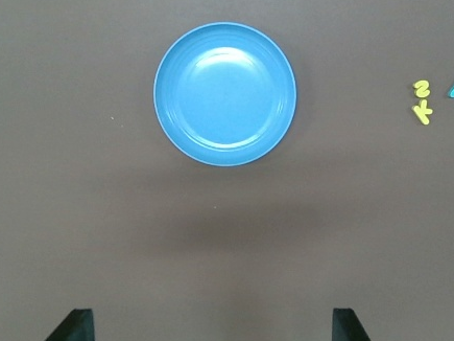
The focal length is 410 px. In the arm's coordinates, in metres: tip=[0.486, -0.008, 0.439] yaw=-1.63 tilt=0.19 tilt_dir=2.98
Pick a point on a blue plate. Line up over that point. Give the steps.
Blue plate: at (224, 93)
Going straight down, the gripper lands at: (238, 124)
Offset right in the picture ≈ -0.019 m
Offset up in the picture ≈ 0.045 m
Picture right, in the arm's axes = (cos(yaw), sin(yaw)) = (cos(-1.63), sin(-1.63)) = (-0.059, -0.998)
Picture up, in the arm's axes = (-sin(yaw), cos(yaw)) = (0.998, -0.059)
Move = offset right × picture right + offset up × picture up = -0.019 × (-0.059, -0.998) + 0.045 × (0.998, -0.059) = (0.046, 0.016) m
New position = tip + move = (0.486, -0.008) + (0.046, 0.016) = (0.532, 0.008) m
Length of the move = √(0.046² + 0.016²) = 0.049 m
Lined up before the move (within 0.02 m)? 0.049 ≥ 0.02, so no
